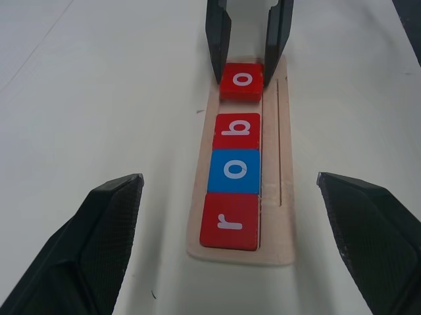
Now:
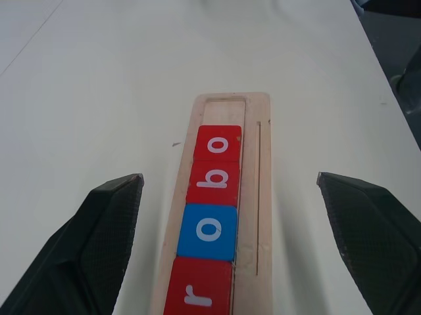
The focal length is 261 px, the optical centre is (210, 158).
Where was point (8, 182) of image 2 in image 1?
[47, 143]
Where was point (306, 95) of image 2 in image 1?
[320, 54]
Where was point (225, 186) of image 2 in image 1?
[248, 133]
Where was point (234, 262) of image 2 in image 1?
[260, 196]
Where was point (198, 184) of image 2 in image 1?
[222, 133]
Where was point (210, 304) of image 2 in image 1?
[240, 228]
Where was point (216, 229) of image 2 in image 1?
[242, 168]
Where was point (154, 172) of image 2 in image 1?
[181, 128]
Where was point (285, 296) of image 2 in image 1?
[306, 222]
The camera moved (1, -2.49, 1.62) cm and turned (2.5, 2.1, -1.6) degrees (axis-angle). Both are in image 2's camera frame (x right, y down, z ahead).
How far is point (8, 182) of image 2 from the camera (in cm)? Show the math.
In image 1: (47, 143)
Lens distortion: small
Corrected for the turn = (47, 143) rotated by (-2.5, -2.1, 1.6) degrees = (34, 149)
Disparity in y = 149 - 182 = -33 px
Pixels from centre = 149 - 158 = -9 px
Depth = (focal length * move down - pixels from centre * move ahead) / disparity = (261 * (-2.49) - (-9) * 1.62) / (-33) = (-649.89 - (-14.58)) / (-33) = -635.31 / (-33) = 19.3 cm
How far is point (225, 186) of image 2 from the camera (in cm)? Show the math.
In image 1: (248, 133)
Lens distortion: small
Corrected for the turn = (248, 133) rotated by (-2.5, -2.1, 1.6) degrees = (239, 145)
Disparity in y = 145 - 186 = -41 px
Pixels from centre = 145 - 158 = -13 px
Depth = (focal length * move down - pixels from centre * move ahead) / disparity = (261 * (-2.49) - (-13) * 1.62) / (-41) = (-649.89 - (-21.06)) / (-41) = -628.83 / (-41) = 15.3 cm
